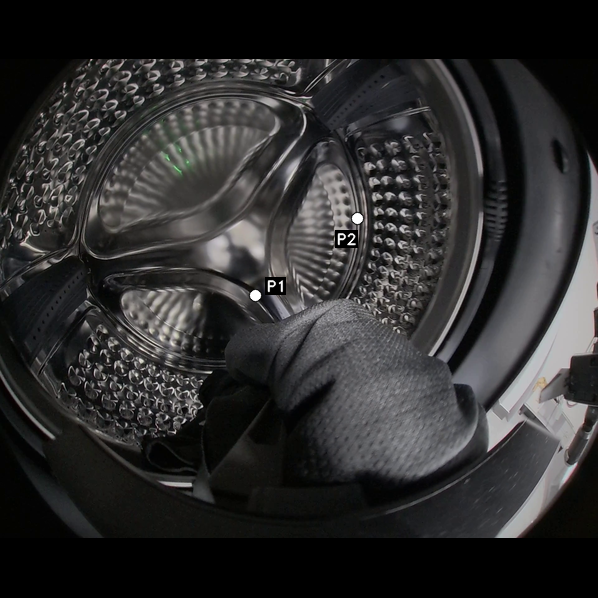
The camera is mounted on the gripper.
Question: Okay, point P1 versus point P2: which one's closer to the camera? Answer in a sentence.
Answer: Between point P1 and point P2, the one more in the foreground is point P1.

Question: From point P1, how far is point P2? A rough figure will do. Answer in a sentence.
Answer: The segment joining point P1 and point P2 has a length of 0.24 meters.

